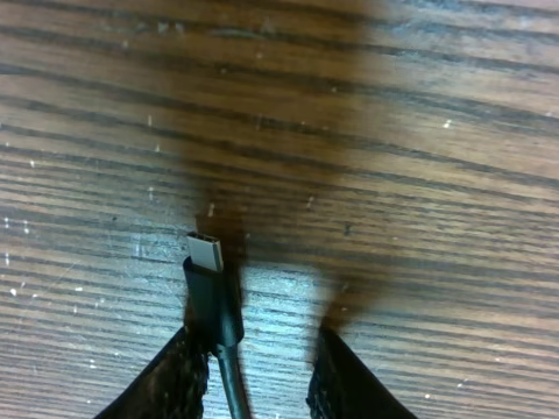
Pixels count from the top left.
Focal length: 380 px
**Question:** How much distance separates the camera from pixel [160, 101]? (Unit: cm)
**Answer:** The distance from the camera to pixel [160, 101] comes out to 7.0 cm.

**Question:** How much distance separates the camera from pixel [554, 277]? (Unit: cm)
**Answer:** The distance from the camera to pixel [554, 277] comes out to 8.8 cm.

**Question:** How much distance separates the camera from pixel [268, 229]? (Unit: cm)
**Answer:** The distance from the camera to pixel [268, 229] comes out to 8.2 cm.

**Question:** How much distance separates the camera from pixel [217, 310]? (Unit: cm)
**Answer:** The distance from the camera to pixel [217, 310] comes out to 8.6 cm.

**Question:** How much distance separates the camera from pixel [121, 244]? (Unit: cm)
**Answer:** The distance from the camera to pixel [121, 244] comes out to 8.4 cm.

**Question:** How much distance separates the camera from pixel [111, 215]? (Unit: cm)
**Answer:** The distance from the camera to pixel [111, 215] comes out to 8.1 cm.

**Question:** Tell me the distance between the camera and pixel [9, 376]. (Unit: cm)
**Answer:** Relative to the camera, pixel [9, 376] sits at a depth of 10.5 cm.

